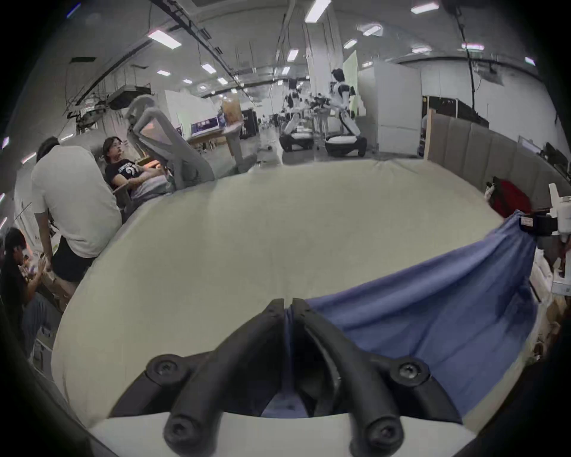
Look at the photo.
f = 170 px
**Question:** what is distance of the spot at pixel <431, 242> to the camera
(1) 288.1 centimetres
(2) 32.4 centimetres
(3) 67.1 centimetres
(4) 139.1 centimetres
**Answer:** (2)

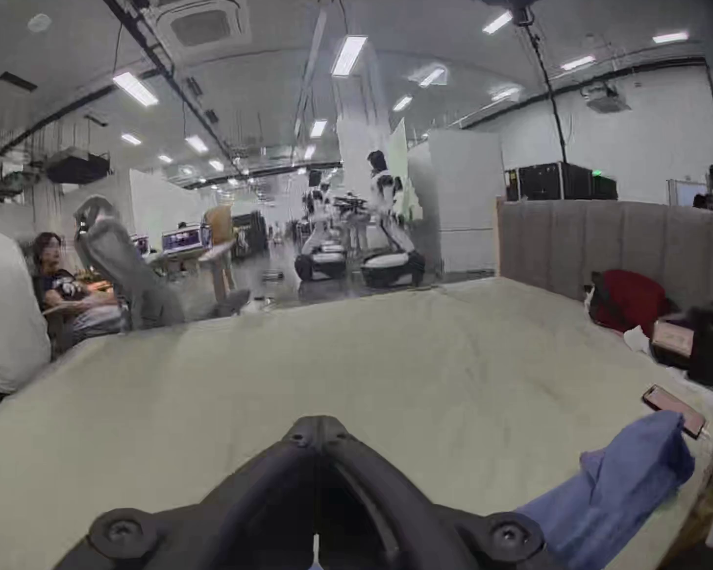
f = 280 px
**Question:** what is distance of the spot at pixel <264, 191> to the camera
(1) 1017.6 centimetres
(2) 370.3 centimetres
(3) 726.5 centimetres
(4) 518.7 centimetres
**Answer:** (3)

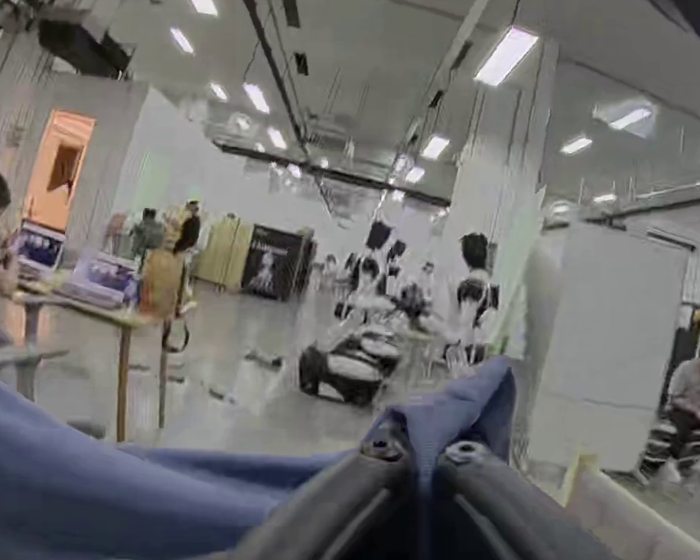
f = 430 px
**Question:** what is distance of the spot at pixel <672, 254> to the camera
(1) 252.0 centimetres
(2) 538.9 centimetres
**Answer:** (1)

